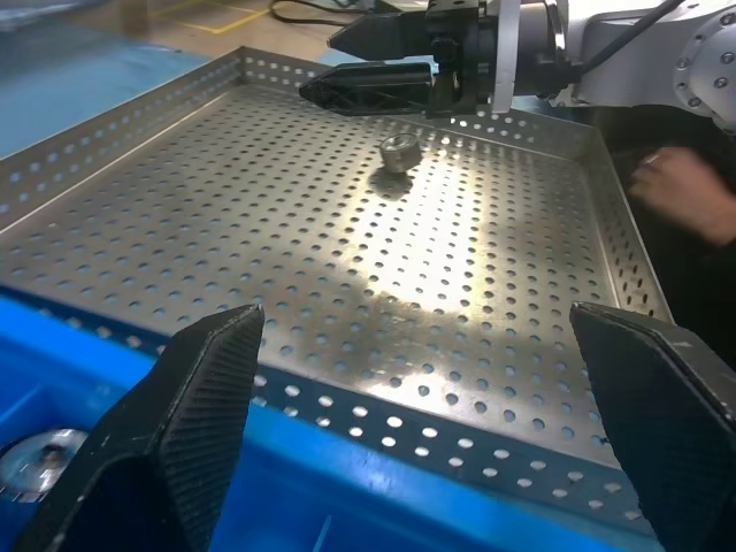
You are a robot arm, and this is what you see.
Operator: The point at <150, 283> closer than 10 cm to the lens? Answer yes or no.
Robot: no
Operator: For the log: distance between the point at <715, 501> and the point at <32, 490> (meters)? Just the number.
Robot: 0.174
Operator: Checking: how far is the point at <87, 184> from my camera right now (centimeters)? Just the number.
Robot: 34.1
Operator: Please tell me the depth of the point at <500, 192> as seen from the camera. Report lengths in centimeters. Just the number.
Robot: 41.1
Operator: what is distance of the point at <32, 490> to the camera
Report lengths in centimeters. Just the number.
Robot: 13.9
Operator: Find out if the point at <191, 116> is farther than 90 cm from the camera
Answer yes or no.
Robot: no
